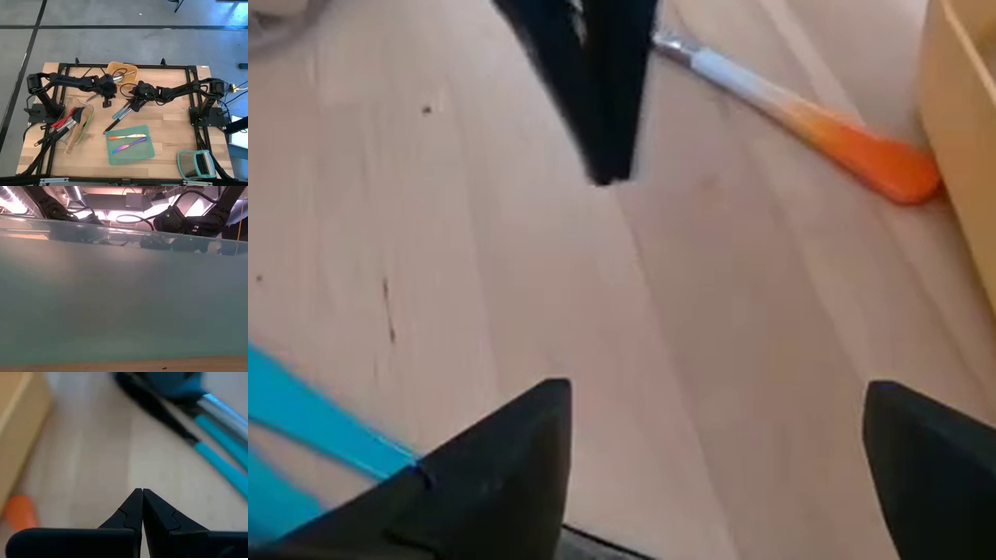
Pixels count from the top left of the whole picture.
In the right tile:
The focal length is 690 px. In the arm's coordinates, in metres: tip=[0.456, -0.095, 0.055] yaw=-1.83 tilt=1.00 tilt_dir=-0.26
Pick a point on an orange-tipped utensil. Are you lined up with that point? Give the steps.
Orange-tipped utensil: pixel (824, 126)
Going straight down, the gripper lands at: (705, 538)
Error right in the picture ≈ 0.046 m
Error up in the picture ≈ 0.139 m
Picture right, in the arm's axes = (cos(yaw), sin(yaw)) = (cos(-1.83), sin(-1.83)) = (-0.256, -0.967)
Picture up, in the arm's axes = (-sin(yaw), cos(yaw)) = (0.967, -0.256)
Move = error right × picture right + error up × picture up = 0.046 × (-0.256, -0.967) + 0.139 × (0.967, -0.256) = (0.123, -0.080) m
Goal = tip + move = (0.456, -0.095) + (0.123, -0.080) = (0.579, -0.175) m
Distance to move = √(0.123² + (-0.080)²) = 0.147 m
Lined up (within 0.02 m)? 0.147 ≥ 0.02, so no
